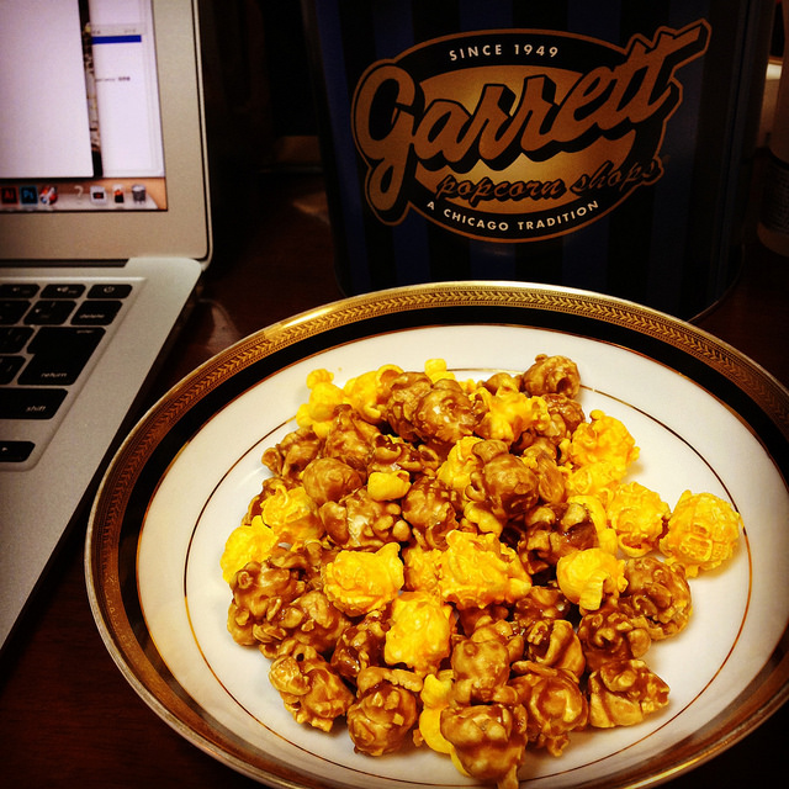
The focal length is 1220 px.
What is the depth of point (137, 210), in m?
0.461
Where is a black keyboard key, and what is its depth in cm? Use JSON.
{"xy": [59, 355], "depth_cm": 41.3}
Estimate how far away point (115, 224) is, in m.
0.465
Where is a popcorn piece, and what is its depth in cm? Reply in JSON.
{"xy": [551, 707], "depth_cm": 28.3}
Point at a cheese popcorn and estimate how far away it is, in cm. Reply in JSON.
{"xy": [480, 571], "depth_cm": 30.8}
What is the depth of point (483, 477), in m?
0.326
